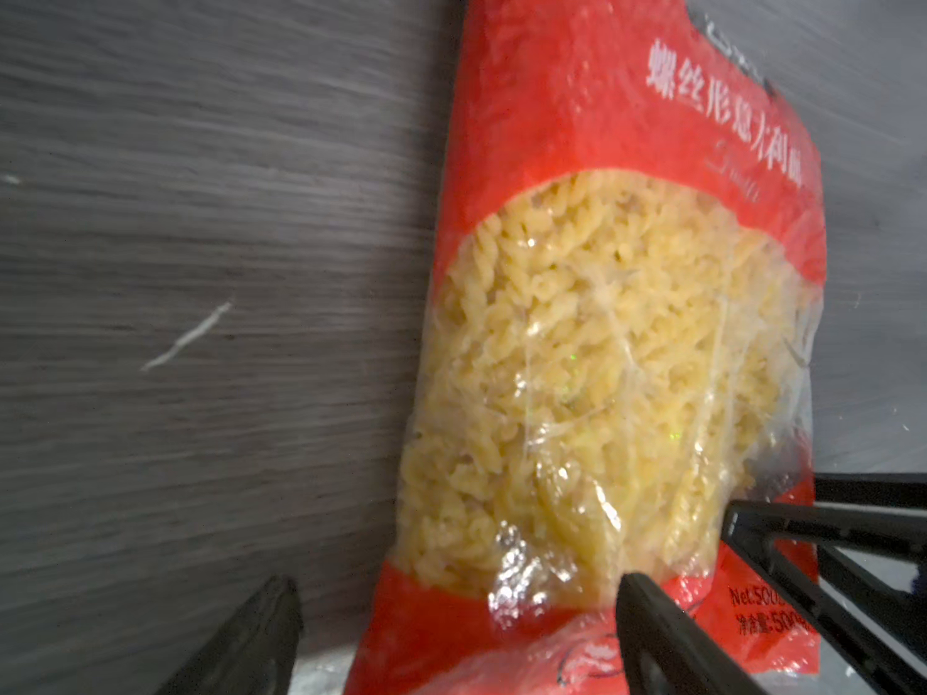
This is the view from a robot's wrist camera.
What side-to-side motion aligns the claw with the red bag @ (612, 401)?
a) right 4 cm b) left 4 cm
a
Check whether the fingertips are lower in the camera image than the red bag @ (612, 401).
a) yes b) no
a
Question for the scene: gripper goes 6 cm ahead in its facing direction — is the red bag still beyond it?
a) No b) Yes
a
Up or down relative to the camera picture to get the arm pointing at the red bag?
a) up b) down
a
